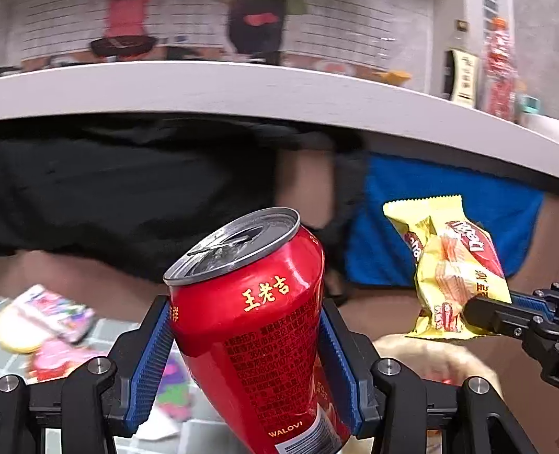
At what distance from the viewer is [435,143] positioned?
354 mm

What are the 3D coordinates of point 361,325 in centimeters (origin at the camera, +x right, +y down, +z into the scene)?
(11.9, 14.1, 43.9)

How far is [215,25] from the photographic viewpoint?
751 mm

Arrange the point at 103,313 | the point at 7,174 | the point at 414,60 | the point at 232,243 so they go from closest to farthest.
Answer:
the point at 232,243 → the point at 7,174 → the point at 103,313 → the point at 414,60

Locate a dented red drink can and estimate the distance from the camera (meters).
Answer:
[257,337], 0.086 meters

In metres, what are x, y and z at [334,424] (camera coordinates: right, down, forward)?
(0.024, 0.080, 0.111)

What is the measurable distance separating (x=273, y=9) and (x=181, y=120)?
68.5 cm

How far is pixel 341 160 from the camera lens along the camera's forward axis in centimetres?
33.5

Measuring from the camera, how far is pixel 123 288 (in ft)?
1.253

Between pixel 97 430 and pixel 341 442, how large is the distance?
104 millimetres

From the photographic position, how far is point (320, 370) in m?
0.107

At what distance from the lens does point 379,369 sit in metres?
0.078

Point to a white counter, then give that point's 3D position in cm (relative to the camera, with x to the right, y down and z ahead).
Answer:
[189,91], at (-8.5, -13.2, 28.4)

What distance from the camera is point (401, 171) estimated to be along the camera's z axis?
1.162 feet

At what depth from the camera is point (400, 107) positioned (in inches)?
12.26

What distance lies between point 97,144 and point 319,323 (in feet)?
1.021

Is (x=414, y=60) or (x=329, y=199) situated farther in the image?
(x=414, y=60)

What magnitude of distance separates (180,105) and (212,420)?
0.322 meters

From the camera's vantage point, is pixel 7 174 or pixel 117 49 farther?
pixel 117 49
